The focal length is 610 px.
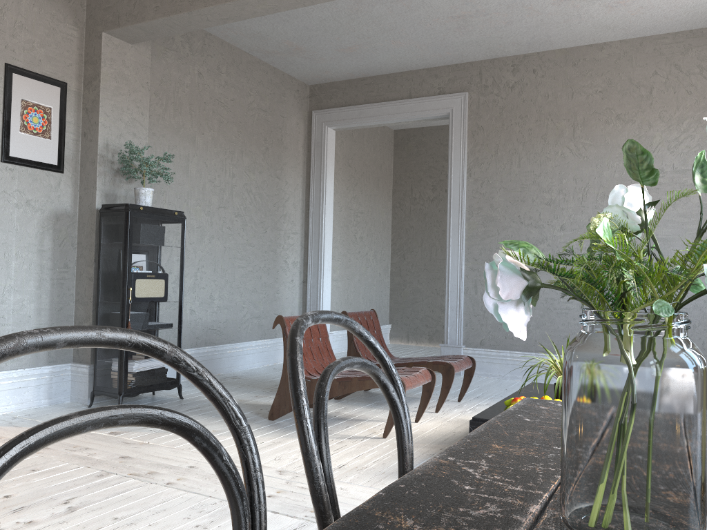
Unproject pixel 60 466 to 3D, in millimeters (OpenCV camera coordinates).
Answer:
(-1598, 1006, 3058)

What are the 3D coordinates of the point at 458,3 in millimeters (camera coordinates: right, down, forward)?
(653, -2190, 5110)

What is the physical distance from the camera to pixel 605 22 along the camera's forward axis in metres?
5.41

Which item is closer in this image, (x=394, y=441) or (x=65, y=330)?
(x=65, y=330)

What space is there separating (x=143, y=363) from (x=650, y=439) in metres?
4.39

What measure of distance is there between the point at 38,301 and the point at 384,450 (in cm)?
273

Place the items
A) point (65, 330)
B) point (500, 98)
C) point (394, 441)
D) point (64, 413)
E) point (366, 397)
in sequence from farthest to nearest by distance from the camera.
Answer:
1. point (500, 98)
2. point (366, 397)
3. point (64, 413)
4. point (394, 441)
5. point (65, 330)

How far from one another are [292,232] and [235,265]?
1054mm

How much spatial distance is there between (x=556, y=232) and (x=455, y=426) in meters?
2.67

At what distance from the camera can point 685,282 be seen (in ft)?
1.99

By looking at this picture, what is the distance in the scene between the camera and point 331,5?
5.23 metres

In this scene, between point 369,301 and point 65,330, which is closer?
point 65,330

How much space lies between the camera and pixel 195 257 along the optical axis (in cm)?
574

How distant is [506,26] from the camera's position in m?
5.55

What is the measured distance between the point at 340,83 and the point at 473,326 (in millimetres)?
3229

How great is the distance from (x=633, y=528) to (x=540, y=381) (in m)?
5.69

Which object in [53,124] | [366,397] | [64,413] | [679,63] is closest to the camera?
[64,413]

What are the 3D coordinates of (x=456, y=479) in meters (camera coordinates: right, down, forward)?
(0.09, 0.27, 0.76)

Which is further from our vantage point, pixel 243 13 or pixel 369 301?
pixel 369 301

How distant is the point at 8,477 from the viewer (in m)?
2.86

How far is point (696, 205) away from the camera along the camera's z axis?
545 centimetres

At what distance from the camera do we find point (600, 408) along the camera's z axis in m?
0.56

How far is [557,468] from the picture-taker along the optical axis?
0.82 meters
